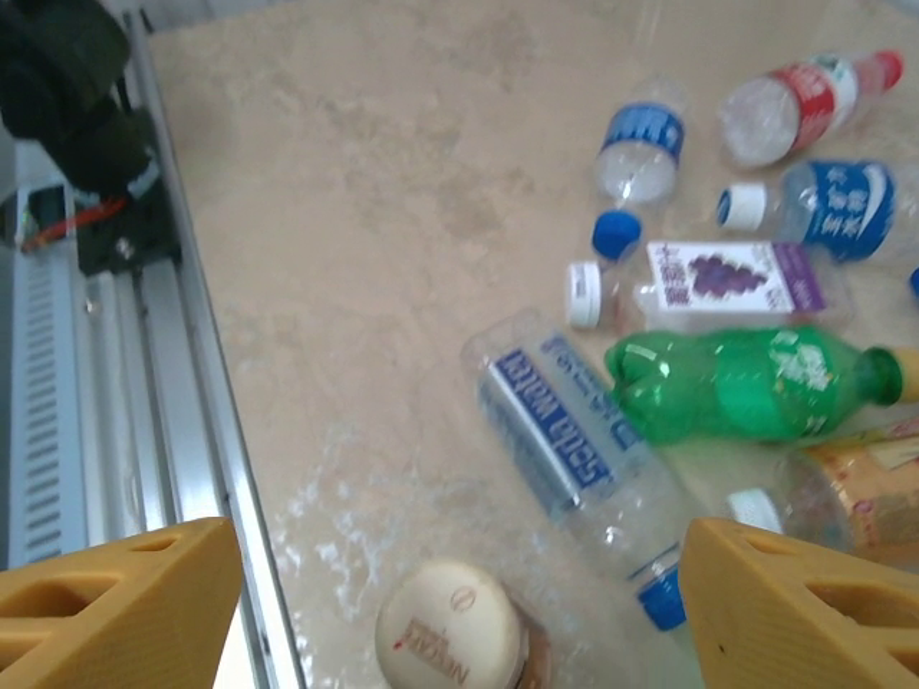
Question: Gripper-to-white-capped brown bottle at (448, 640) alignment offset, please. (in centimeters)
Answer: left 0.2 centimeters, then down 3.9 centimeters

Question: Please estimate how far the white-capped brown bottle at (448, 640) lies ahead of the gripper tips along its pointing axis. (in centimeters)
Answer: roughly 1.0 centimeters

